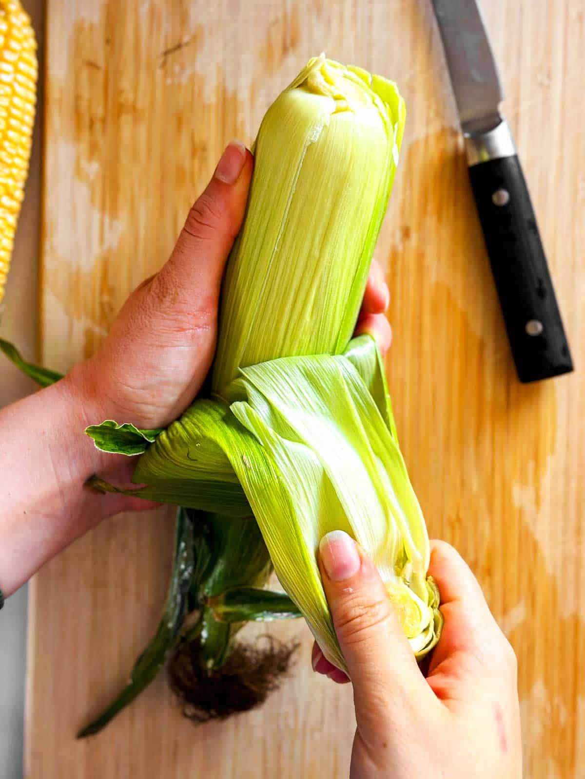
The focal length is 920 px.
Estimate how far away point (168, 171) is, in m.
0.432
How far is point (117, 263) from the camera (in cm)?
43.3
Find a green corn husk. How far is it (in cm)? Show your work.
Location: (298, 360)
Endpoints: (312, 61), (326, 654)
Size in the image = sqrt((326 - 312)^2 + (654 - 61)^2) = 593 px
Actual size: about 21.0 cm
Depth = focal length * actual size / size in the image = 920 * 21.0 / 593 = 32.6 cm
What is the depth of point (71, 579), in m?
0.441
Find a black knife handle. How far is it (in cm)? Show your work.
Location: (520, 269)
Endpoints: (492, 159), (547, 377)
Size in the image = sqrt((547 - 492)^2 + (377 - 159)^2) = 225 px
Actual size: about 10.2 cm
Depth = focal length * actual size / size in the image = 920 * 10.2 / 225 = 41.7 cm
